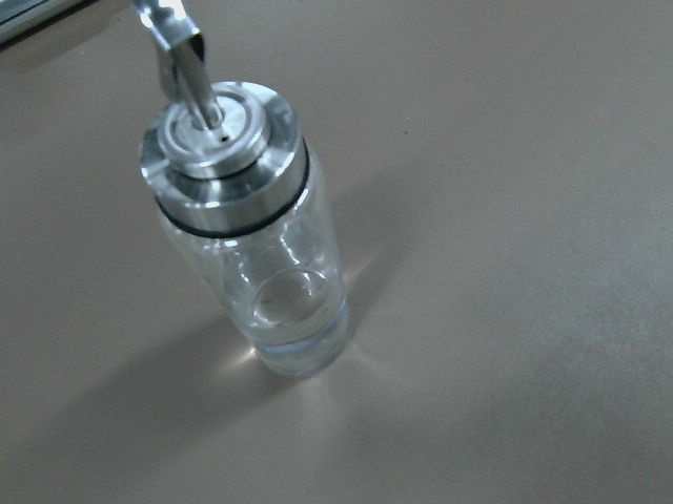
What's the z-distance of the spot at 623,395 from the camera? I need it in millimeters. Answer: 259 mm.
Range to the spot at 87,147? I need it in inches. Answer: 14.8 in.
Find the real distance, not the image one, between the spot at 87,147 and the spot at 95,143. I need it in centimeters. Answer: 0.6 cm.
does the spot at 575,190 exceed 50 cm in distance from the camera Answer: No.
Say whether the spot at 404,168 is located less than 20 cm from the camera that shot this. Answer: No.
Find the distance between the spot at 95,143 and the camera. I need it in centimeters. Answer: 37.8 cm.
